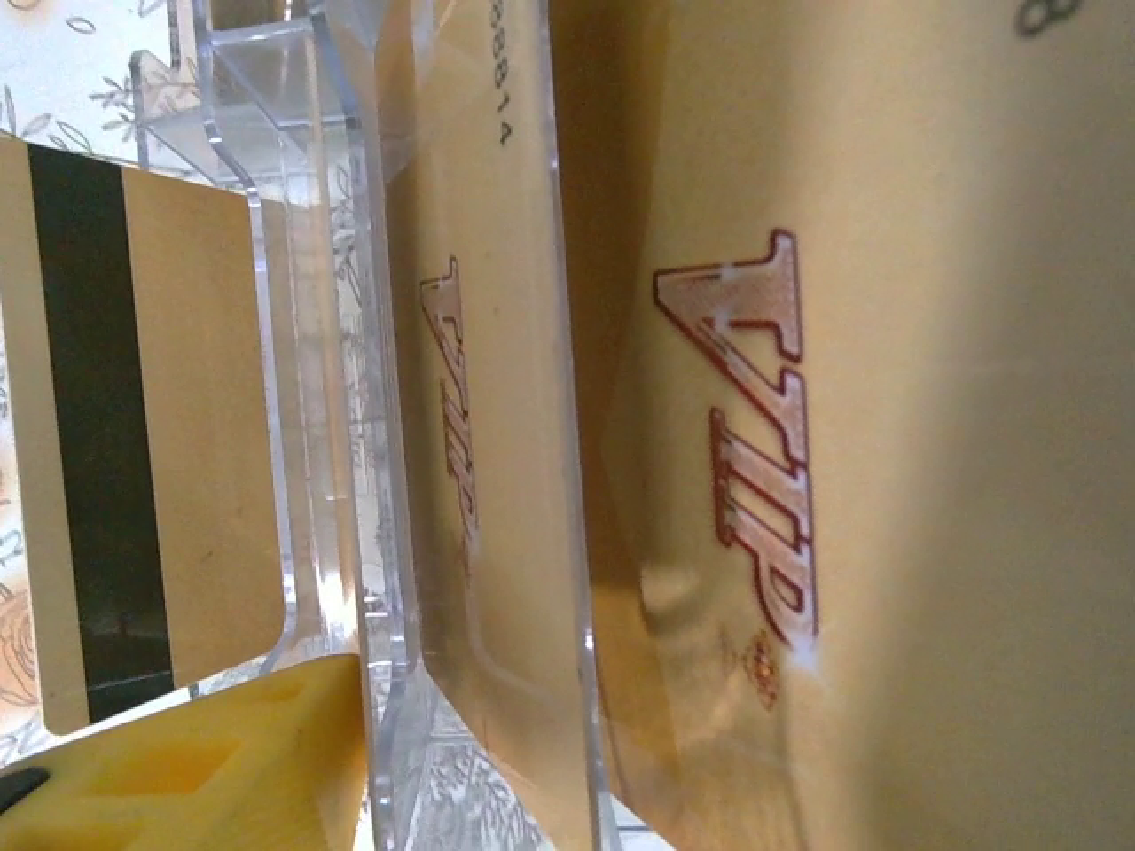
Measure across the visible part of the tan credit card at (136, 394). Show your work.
Actual span ≈ 8.5 cm
Edge pixels: (116, 167), (164, 692)
Span in the image = √((164 - 116)² + (692 - 167)²) = 527 px
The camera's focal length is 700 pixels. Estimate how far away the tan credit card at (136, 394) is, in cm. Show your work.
Depth = focal length × actual span / span in the image = 700 × 8.5 / 527 = 11.3 cm
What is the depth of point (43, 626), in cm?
10.0
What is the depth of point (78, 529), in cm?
10.4
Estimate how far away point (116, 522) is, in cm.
10.8
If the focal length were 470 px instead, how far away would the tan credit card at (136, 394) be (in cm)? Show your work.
Depth = focal length × actual span / span in the image = 470 × 8.5 / 527 = 7.6 cm
